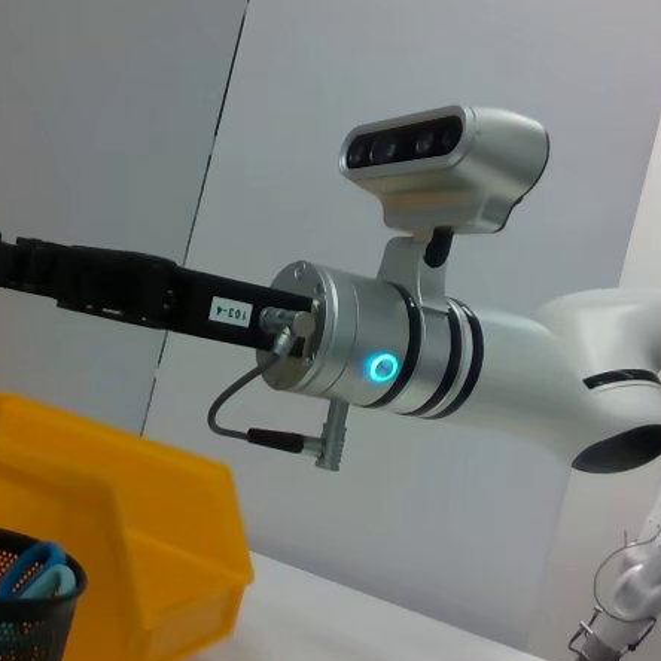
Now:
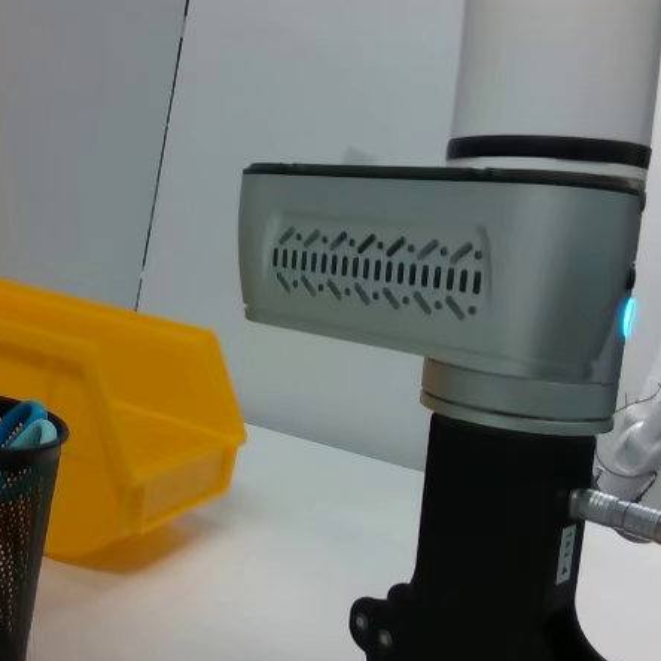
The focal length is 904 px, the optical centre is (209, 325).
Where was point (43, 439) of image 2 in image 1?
[62, 589]
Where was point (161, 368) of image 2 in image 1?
[172, 498]
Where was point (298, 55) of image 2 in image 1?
[320, 192]
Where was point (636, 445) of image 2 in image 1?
[635, 588]
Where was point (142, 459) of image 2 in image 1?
[146, 591]
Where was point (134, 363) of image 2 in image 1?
[145, 492]
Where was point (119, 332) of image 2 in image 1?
[133, 459]
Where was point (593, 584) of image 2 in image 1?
out of view
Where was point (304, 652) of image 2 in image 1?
out of view
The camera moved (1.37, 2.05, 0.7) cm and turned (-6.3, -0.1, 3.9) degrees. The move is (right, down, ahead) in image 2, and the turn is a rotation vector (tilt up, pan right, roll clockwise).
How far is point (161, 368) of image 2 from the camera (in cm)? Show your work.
Same point in image 1: (172, 498)
Lens distortion: small
Without the rotation = (172, 498) rotated by (6.3, 0.1, -3.9) degrees = (182, 399)
Disparity in y = 399 - 368 = 31 px
Pixels from centre = 399 - 325 = 74 px
Depth = (focal length * move down - pixels from centre * move ahead) / disparity = (904 * 2.05 - 74 * 0.7) / 31 = (1853.2 - 51.8) / 31 = 1801.4 / 31 = 58.1 cm
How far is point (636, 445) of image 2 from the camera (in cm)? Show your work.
Same point in image 1: (635, 588)
Lens distortion: small
Without the rotation = (635, 588) rotated by (6.3, 0.1, -3.9) degrees = (640, 455)
Disparity in y = 455 - 445 = 10 px
Pixels from centre = 455 - 325 = 130 px
Depth = (focal length * move down - pixels from centre * move ahead) / disparity = (904 * 2.05 - 130 * 0.7) / 10 = (1853.2 - 91) / 10 = 1762.2 / 10 = 176.2 cm
